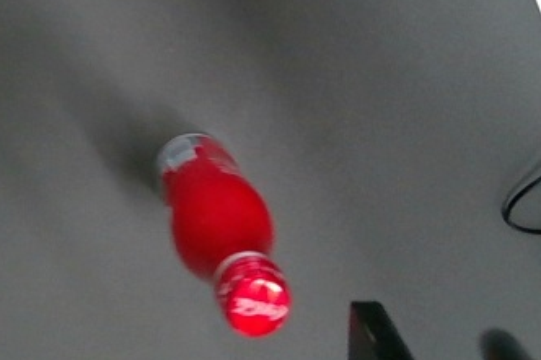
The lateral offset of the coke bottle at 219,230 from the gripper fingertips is 0.019 meters to the right.
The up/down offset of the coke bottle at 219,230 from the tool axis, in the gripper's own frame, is 0.023 meters down.
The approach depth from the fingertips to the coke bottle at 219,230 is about 0.126 meters.
